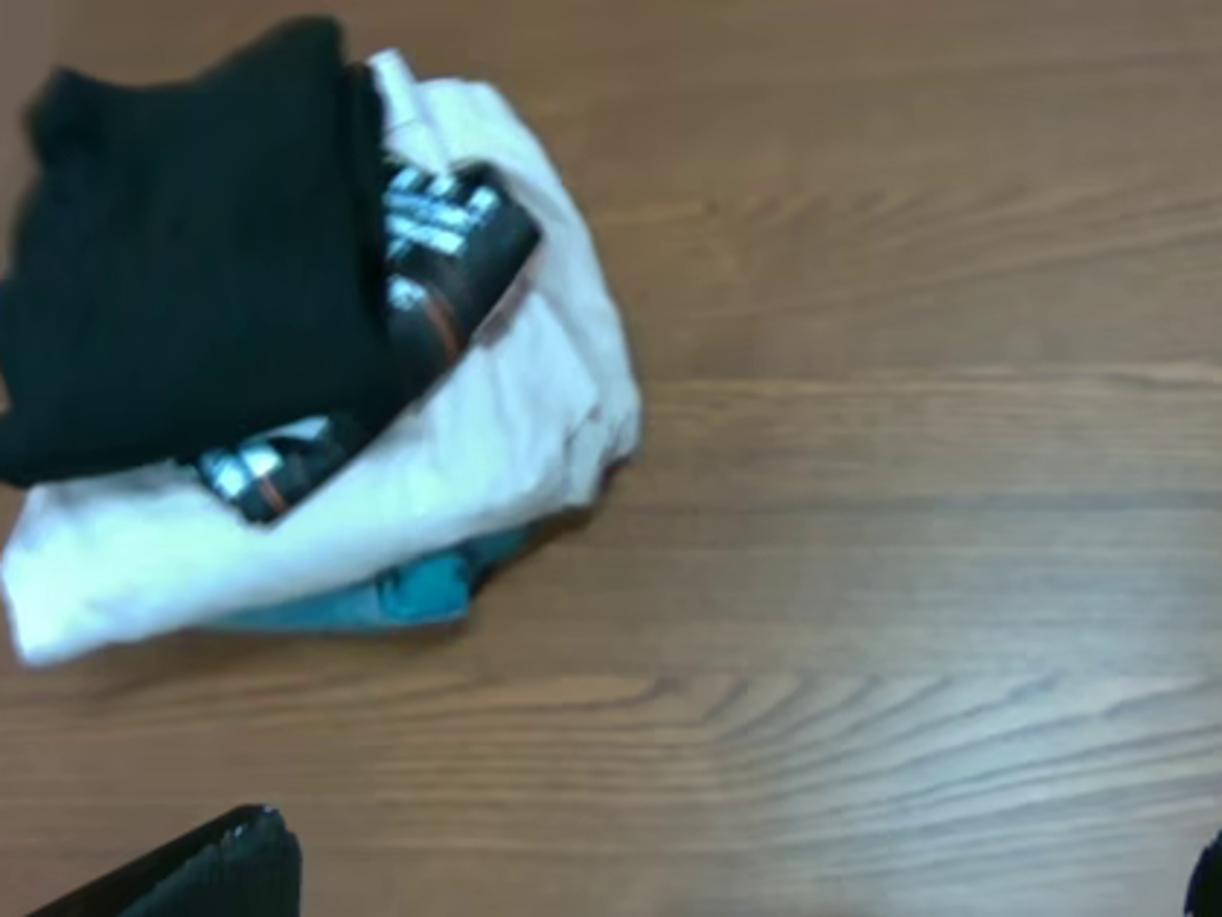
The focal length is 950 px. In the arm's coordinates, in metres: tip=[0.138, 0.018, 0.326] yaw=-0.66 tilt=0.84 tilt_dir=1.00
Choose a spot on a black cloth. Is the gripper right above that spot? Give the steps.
Black cloth: pixel (176, 324)
Spot straight below the gripper: (815, 896)
Gap right in the image ≈ -0.235 m
Gap up in the image ≈ 0.197 m
Image right, in the arm's axes = (cos(yaw), sin(yaw)) = (cos(-0.66), sin(-0.66)) = (0.790, -0.613)
Image up, in the arm's axes = (-sin(yaw), cos(yaw)) = (0.613, 0.790)
Move = gap right × image right + gap up × image up = -0.235 × (0.790, -0.613) + 0.197 × (0.613, 0.790) = (-0.065, 0.300) m
Target = tip + move = (0.138, 0.018) + (-0.065, 0.300) = (0.073, 0.318) m
Length of the move = √((-0.065)² + 0.300²) = 0.307 m
Lined up (within 0.02 m)? 0.307 ≥ 0.02, so no
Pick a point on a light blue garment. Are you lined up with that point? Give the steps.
Light blue garment: pixel (408, 598)
Spot straight below the gripper: (815, 896)
Gap right in the image ≈ -0.181 m
Gap up in the image ≈ 0.124 m
Image right, in the arm's axes = (cos(yaw), sin(yaw)) = (cos(-0.66), sin(-0.66)) = (0.790, -0.613)
Image up, in the arm's axes = (-sin(yaw), cos(yaw)) = (0.613, 0.790)
Move = gap right × image right + gap up × image up = -0.181 × (0.790, -0.613) + 0.124 × (0.613, 0.790) = (-0.067, 0.209) m
Target = tip + move = (0.138, 0.018) + (-0.067, 0.209) = (0.071, 0.227) m
Length of the move = √((-0.067)² + 0.209²) = 0.219 m
Lined up (within 0.02 m)? 0.219 ≥ 0.02, so no
